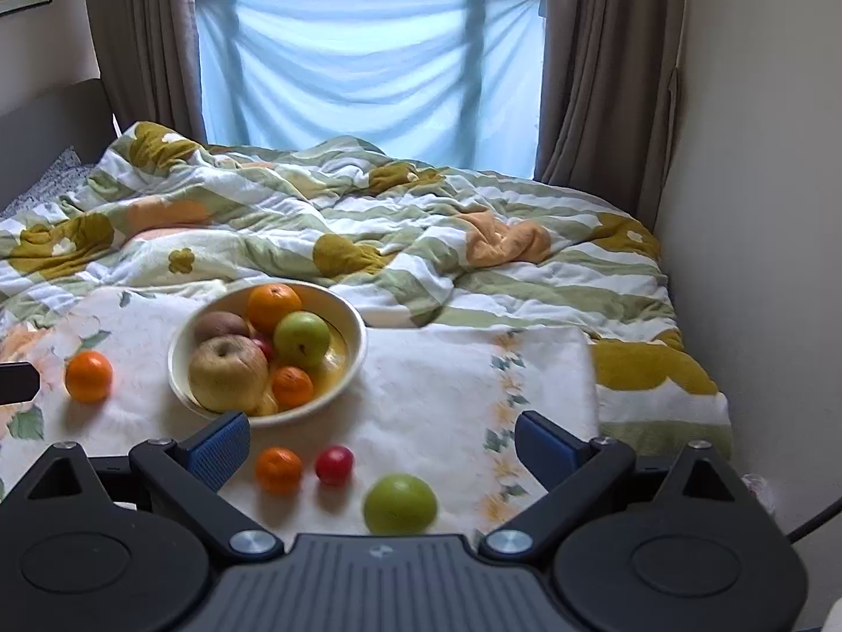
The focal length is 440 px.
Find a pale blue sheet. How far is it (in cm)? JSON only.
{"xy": [436, 79], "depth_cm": 136.5}
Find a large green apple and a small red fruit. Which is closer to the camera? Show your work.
Large green apple: pixel (303, 336), depth: about 39.4 cm
Small red fruit: pixel (336, 463), depth: about 32.0 cm
Compare the depths: 32.0 < 39.4
Answer: small red fruit
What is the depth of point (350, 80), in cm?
142.7
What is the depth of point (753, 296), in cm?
63.6
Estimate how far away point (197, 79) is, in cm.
137.2
